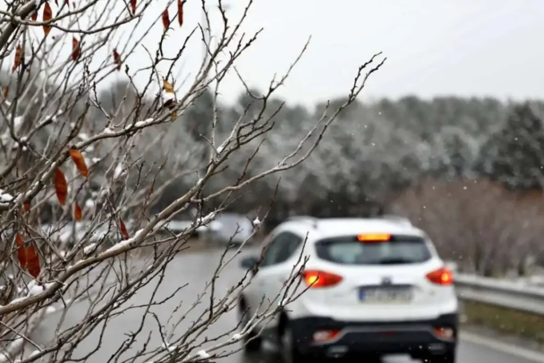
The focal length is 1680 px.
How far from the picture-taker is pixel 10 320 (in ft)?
23.5

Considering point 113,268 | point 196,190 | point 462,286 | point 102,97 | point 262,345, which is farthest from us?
point 462,286

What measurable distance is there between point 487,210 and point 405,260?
27.1 meters

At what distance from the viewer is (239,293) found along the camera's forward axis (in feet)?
20.9

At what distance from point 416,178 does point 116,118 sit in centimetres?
6764

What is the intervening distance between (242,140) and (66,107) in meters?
2.43

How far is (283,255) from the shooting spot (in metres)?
16.8

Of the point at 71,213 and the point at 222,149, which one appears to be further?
the point at 71,213

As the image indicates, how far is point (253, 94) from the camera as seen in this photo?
6.75m

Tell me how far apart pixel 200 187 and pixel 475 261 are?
36221 mm

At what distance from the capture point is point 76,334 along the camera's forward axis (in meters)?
6.07

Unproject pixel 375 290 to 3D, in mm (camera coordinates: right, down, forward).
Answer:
(900, 946, 14602)

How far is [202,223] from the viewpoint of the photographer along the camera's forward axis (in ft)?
19.9

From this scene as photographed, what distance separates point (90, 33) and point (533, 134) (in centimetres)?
7091

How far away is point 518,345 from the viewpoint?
18875 mm

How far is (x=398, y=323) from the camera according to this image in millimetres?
14586

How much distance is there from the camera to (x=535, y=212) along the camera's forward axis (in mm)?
46031

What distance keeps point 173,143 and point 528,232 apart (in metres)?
32.1

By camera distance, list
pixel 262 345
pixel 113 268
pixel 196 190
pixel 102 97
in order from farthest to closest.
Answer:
1. pixel 262 345
2. pixel 102 97
3. pixel 113 268
4. pixel 196 190

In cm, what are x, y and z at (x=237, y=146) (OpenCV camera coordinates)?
(-11, -11, 547)

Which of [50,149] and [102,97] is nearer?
[50,149]

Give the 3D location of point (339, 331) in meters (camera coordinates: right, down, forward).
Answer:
(0.59, 1.30, 14.57)

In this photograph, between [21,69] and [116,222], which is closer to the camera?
[116,222]
